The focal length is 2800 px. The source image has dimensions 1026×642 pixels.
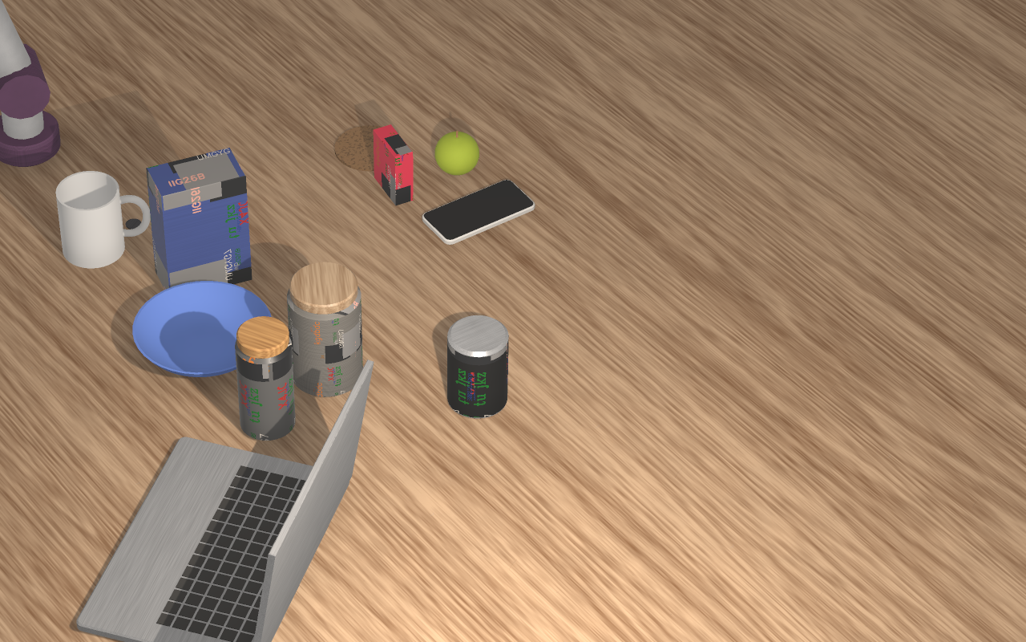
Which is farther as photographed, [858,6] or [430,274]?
[858,6]

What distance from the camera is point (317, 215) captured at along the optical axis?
3707 millimetres

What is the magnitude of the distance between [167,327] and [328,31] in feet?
2.186

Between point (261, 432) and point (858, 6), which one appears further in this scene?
point (858, 6)

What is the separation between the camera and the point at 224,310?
11.629 feet

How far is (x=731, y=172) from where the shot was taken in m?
3.790

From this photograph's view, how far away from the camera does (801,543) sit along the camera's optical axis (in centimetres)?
327.7

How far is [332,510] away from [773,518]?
51.9 cm

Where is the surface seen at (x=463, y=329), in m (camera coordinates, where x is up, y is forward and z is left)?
(-0.010, 3.380, 0.059)

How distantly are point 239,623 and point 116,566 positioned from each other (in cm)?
16.9

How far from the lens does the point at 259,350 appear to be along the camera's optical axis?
328.8 centimetres

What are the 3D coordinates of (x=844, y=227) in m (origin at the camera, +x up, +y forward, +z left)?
(0.123, 3.707, -0.438)

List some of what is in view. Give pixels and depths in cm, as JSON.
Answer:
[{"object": "phone", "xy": [478, 212], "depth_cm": 370.5}, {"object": "mug", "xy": [94, 218], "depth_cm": 356.7}]

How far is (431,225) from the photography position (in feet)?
12.086

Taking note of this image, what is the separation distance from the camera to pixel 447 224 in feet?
12.091

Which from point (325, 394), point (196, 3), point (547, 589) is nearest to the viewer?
point (547, 589)

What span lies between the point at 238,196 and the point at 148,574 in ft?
1.786

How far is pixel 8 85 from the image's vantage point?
12.079 feet
